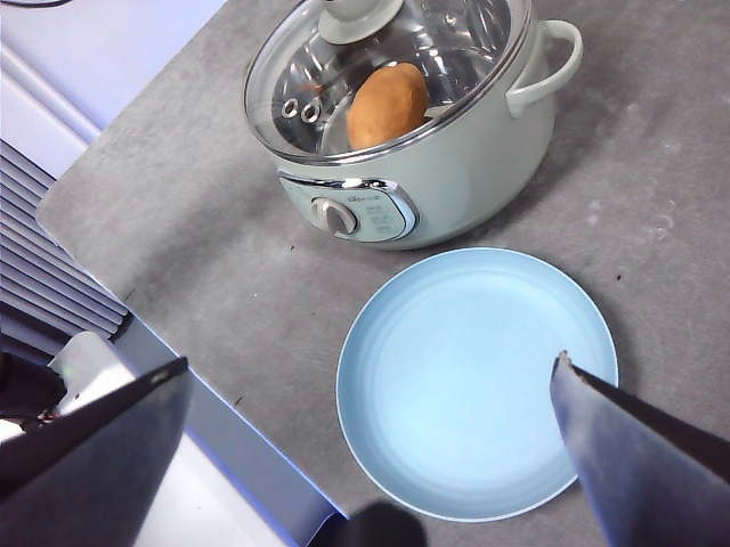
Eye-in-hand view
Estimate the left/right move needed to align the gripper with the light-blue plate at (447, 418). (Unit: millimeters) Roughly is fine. 54 mm right
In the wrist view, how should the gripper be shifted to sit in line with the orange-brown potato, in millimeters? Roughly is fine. 15 mm right, then 50 mm up
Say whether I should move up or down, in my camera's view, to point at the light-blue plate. down
